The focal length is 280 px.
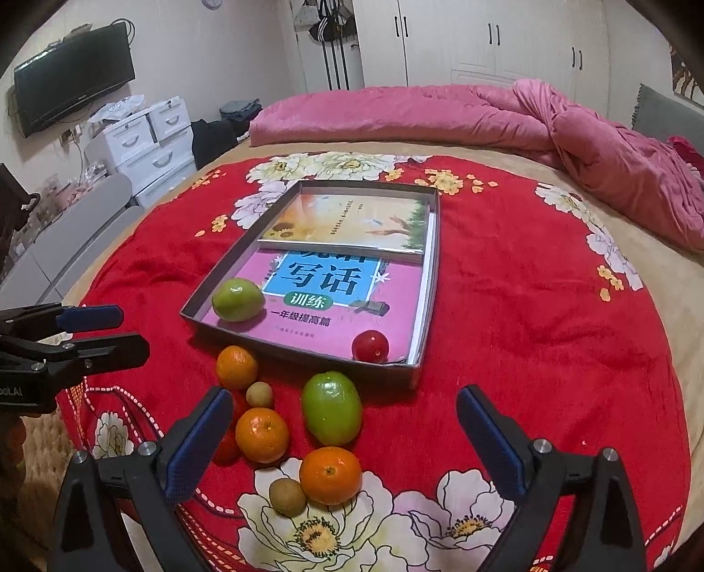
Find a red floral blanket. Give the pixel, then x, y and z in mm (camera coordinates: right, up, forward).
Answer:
[554, 331], at (197, -40, 216)

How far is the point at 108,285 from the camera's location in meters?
0.32

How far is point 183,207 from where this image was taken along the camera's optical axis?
48.3cm

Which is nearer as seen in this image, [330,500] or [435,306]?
[330,500]

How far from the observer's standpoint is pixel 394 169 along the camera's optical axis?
0.49m

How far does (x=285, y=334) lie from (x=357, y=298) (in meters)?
0.08

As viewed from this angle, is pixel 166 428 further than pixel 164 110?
No

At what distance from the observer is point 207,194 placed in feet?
1.67

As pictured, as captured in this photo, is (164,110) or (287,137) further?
(164,110)

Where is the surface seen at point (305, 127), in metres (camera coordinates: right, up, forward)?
(-0.135, 0.475, 0.727)

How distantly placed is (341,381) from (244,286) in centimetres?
13.1

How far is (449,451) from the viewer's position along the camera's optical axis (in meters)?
0.16

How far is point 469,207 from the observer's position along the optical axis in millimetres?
374

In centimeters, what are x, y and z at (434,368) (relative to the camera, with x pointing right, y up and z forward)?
(6.6, -6.5, 20.9)

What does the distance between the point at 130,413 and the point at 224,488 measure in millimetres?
133

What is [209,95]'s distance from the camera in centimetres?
168.4

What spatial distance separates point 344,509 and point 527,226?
1.275ft

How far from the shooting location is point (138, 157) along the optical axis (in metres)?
1.00

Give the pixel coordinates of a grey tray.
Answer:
[425, 309]
